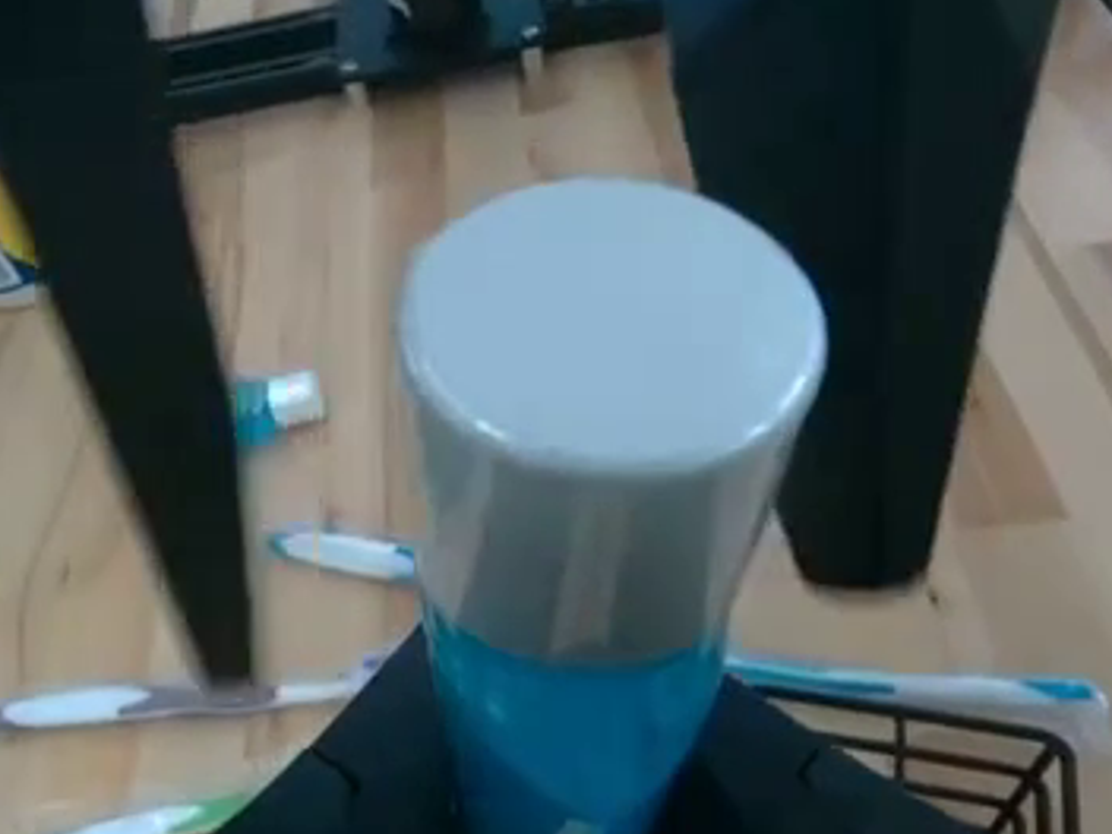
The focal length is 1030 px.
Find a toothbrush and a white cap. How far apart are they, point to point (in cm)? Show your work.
Toothbrush: at (1059, 706), depth ≈ 32.8 cm
White cap: at (611, 320), depth ≈ 5.2 cm
Difference across the image ≈ 20.8 cm
Depth difference = 32.8 - 5.2 = 27.6 cm
Distance = sqrt(difference across the image^2 + depth difference^2) = sqrt(20.8^2 + 27.6^2) = 34.6 cm
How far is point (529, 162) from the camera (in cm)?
55.5
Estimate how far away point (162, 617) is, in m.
0.42
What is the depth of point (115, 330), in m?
0.06
